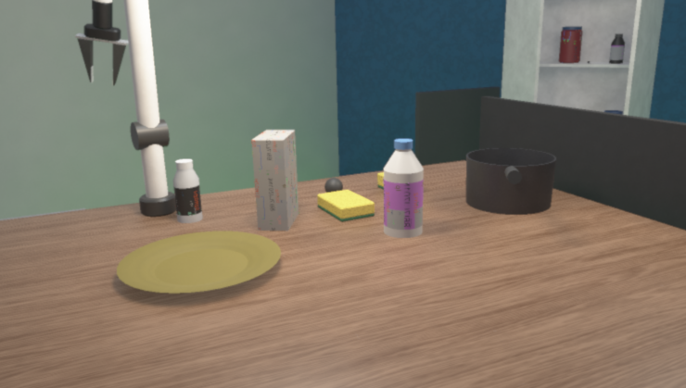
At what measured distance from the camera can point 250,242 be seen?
913 millimetres

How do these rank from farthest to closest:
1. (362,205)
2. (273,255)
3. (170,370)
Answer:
(362,205) → (273,255) → (170,370)

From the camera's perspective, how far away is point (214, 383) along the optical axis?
561 millimetres

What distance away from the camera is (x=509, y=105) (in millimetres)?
1403

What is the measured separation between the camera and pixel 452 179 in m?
1.32

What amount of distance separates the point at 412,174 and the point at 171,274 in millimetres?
409

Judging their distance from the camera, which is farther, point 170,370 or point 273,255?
point 273,255

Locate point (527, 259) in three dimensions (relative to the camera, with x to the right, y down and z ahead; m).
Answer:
(0.280, 0.100, 0.848)

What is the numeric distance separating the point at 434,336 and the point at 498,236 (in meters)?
0.36

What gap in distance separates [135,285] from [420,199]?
1.534 ft

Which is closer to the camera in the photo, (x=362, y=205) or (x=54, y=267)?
(x=54, y=267)

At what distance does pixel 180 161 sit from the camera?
1040 mm

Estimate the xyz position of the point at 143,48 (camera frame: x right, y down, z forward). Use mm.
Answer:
(-363, -264, 1015)

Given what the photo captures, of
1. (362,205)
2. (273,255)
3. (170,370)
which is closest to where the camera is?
(170,370)

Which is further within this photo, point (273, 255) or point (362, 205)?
point (362, 205)

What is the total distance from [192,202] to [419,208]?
1.390 ft

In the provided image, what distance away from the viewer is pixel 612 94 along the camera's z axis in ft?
8.02

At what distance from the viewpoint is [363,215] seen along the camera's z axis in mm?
1056

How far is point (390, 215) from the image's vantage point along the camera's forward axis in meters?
0.95

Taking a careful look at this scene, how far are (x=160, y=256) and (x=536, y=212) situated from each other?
2.231ft

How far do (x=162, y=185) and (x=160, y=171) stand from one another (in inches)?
1.11

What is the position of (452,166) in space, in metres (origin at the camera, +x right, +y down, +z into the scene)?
(0.285, -0.072, 1.452)

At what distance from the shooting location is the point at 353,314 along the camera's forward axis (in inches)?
27.33
